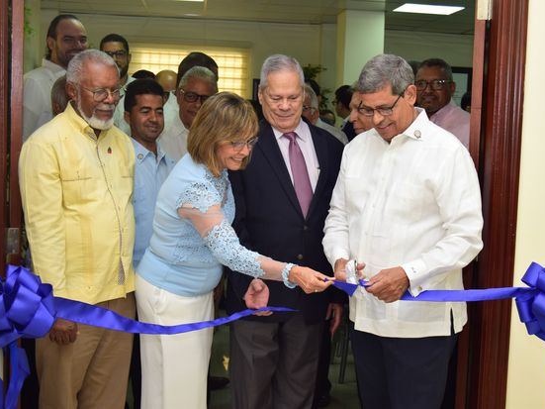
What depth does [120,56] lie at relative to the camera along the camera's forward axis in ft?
15.3

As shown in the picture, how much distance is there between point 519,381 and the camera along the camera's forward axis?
279 centimetres

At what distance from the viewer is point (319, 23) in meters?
11.5

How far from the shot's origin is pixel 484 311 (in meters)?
2.78

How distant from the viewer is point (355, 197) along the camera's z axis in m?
2.72

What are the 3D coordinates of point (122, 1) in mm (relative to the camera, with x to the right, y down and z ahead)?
(-2044, -2757, 9997)

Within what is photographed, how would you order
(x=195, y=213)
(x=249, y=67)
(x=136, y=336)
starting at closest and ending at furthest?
(x=195, y=213)
(x=136, y=336)
(x=249, y=67)

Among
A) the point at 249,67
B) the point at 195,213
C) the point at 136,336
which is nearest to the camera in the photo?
the point at 195,213

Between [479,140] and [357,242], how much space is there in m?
0.62

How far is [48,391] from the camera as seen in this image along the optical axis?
2759 millimetres

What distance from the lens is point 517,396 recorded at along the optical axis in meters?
2.79

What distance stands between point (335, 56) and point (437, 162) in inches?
365

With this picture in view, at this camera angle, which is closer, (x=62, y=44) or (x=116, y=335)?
(x=116, y=335)

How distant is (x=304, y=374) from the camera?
301 cm

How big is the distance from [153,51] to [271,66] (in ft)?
29.4

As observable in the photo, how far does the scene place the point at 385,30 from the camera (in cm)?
1190

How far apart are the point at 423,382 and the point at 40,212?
4.87 ft

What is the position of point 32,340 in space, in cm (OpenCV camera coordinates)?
(-109, 61, 334)

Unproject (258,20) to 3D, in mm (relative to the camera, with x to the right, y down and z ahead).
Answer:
(-216, -2868, 11447)

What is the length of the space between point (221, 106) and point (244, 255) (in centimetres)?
54

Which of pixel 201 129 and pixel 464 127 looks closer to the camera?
pixel 201 129

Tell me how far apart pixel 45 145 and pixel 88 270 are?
0.48 metres

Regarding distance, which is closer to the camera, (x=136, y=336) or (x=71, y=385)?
(x=71, y=385)
